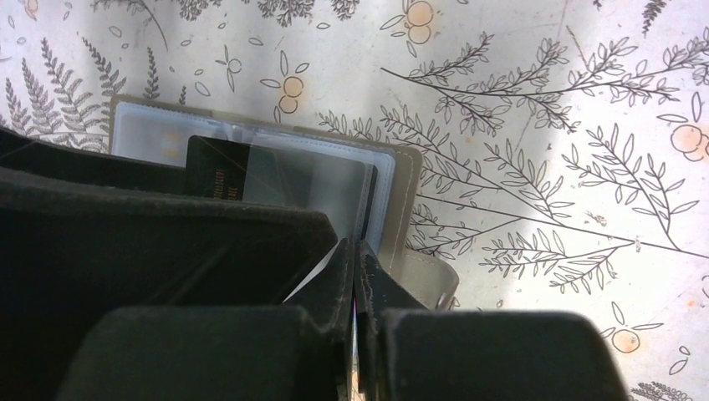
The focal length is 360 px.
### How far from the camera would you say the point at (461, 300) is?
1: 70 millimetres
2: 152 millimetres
2

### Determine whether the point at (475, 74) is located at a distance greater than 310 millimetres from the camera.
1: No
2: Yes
1

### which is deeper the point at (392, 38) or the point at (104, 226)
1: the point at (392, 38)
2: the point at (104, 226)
1

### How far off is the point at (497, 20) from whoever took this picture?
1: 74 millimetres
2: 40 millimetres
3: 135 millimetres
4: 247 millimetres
3

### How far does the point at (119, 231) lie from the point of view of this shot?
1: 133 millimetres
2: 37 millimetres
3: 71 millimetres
3

